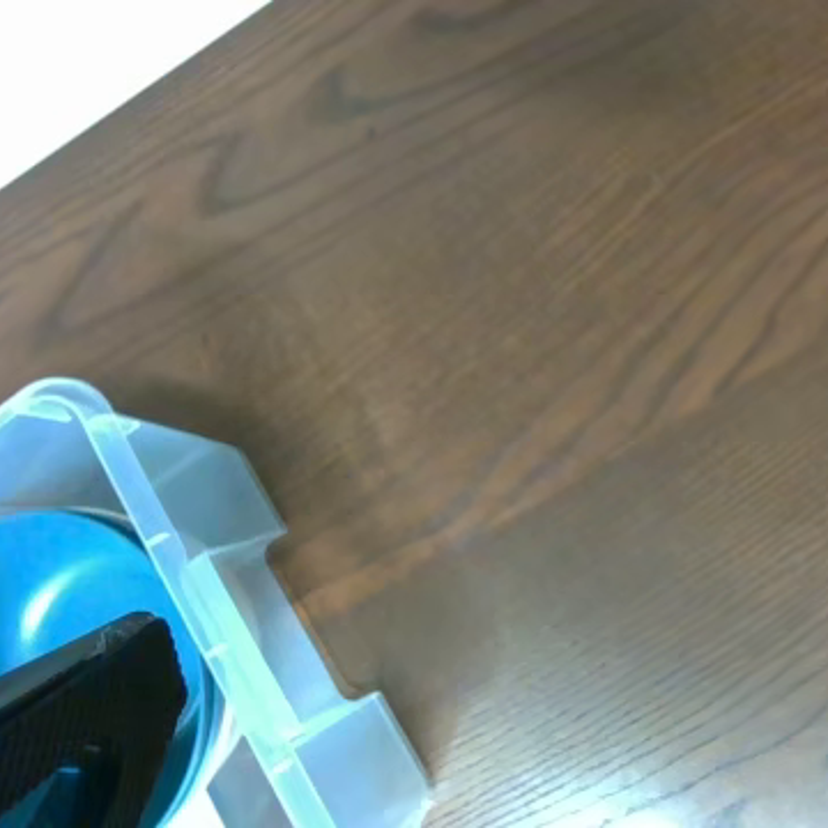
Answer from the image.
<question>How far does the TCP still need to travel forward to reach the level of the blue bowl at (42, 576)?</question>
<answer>0.245 m</answer>
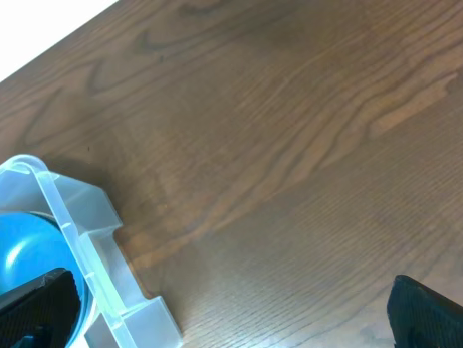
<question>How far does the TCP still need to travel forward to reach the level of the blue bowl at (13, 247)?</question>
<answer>0.241 m</answer>
